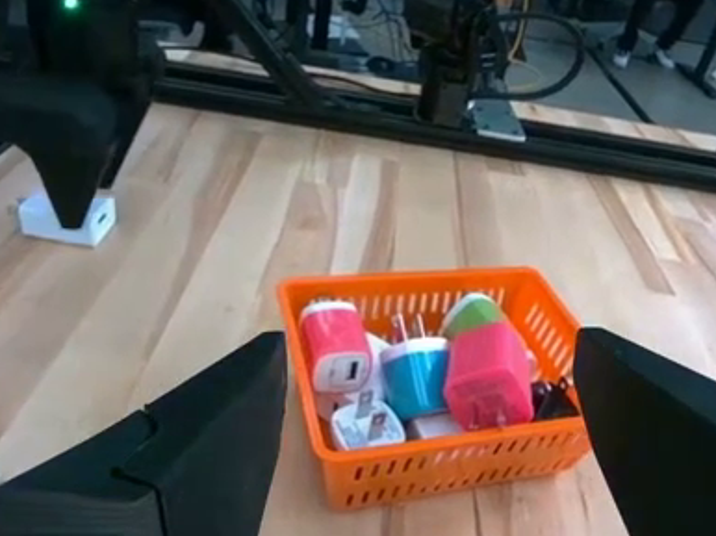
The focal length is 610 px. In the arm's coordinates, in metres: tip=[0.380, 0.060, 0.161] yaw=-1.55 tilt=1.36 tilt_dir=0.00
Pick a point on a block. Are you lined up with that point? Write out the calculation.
Block: pixel (99, 219)
Going straight down, the gripper lands: below the picture
Gap right in the picture ≈ -0.190 m
Gap up in the picture ≈ 0.272 m
Picture right, in the arm's axes = (cos(yaw), sin(yaw)) = (cos(-1.55), sin(-1.55)) = (0.021, -1.000)
Picture up, in the arm's axes = (-sin(yaw), cos(yaw)) = (1.000, 0.021)
Move = gap right × picture right + gap up × picture up = -0.190 × (0.021, -1.000) + 0.272 × (1.000, 0.021) = (0.268, 0.196) m
Target = tip + move = (0.380, 0.060) + (0.268, 0.196) = (0.648, 0.256) m
Distance to move = √(0.268² + 0.196²) = 0.332 m
Lined up (within 0.02 m)? 0.332 ≥ 0.02, so no
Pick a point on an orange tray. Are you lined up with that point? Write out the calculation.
Orange tray: pixel (429, 449)
Going straight down, the gripper lands: below the picture
Gap right in the picture ≈ 0.020 m
Gap up in the picture ≈ 0.084 m
Picture right, in the arm's axes = (cos(yaw), sin(yaw)) = (cos(-1.55), sin(-1.55)) = (0.021, -1.000)
Picture up, in the arm's axes = (-sin(yaw), cos(yaw)) = (1.000, 0.021)
Move = gap right × picture right + gap up × picture up = 0.020 × (0.021, -1.000) + 0.084 × (1.000, 0.021) = (0.084, -0.018) m
Target = tip + move = (0.380, 0.060) + (0.084, -0.018) = (0.464, 0.042) m
Distance to move = √(0.084² + (-0.018)²) = 0.086 m
Lined up (within 0.02 m)? 0.086 ≥ 0.02, so no
